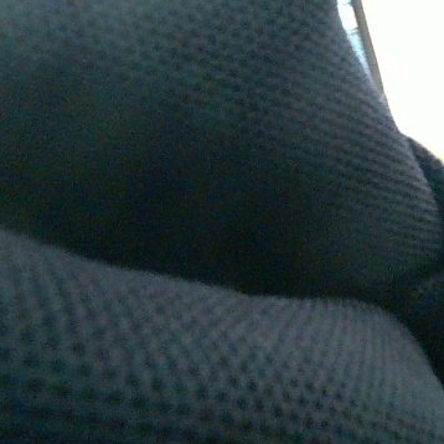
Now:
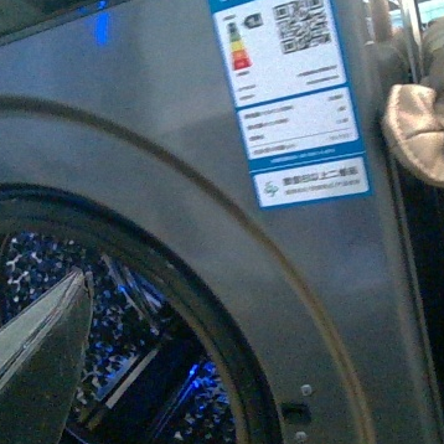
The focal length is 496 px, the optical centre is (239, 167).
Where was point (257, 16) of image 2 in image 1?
out of view
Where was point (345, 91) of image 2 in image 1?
out of view
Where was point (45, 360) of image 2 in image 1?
on the gripper
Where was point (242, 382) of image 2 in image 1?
out of view
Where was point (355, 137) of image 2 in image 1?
out of view
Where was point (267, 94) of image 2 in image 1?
out of view
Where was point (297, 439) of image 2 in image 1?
out of view
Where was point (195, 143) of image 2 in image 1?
out of view
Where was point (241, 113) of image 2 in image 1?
out of view
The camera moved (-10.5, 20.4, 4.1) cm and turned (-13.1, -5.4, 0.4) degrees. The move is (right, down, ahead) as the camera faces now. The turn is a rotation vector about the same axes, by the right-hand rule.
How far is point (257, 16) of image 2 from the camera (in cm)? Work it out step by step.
In image 1: out of view, so can't triangulate
Depth by eye ≈ 25.5 cm
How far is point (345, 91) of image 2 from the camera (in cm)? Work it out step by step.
In image 1: out of view, so can't triangulate
Depth by eye ≈ 25.1 cm
